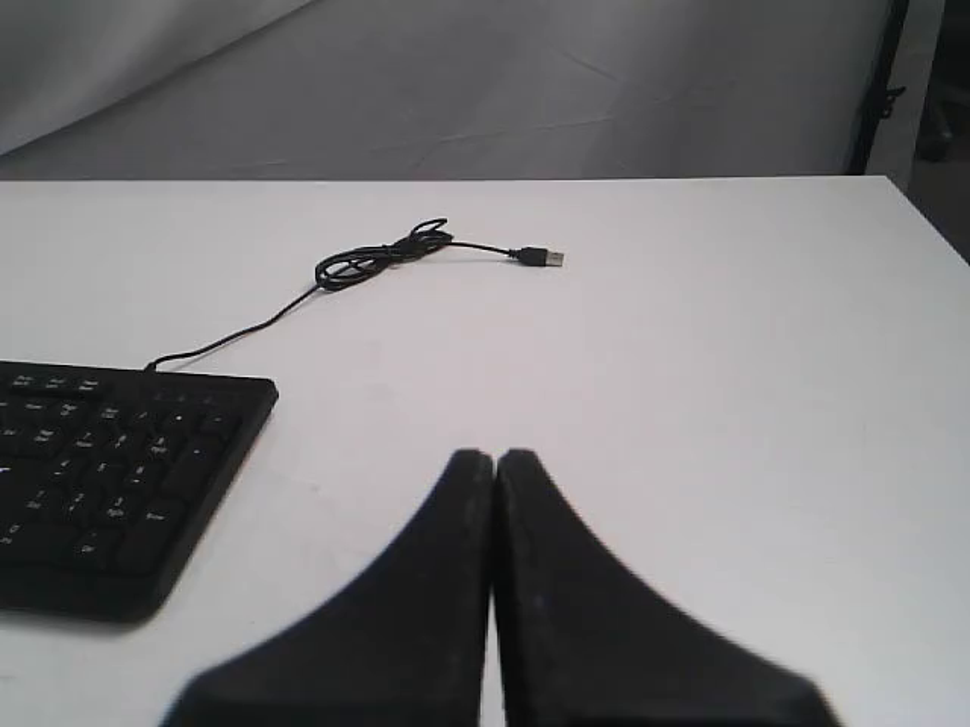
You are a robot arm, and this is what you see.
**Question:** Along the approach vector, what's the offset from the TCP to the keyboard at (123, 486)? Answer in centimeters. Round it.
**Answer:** 20 cm

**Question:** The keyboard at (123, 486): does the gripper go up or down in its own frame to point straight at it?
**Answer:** down

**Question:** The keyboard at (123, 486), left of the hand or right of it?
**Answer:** left

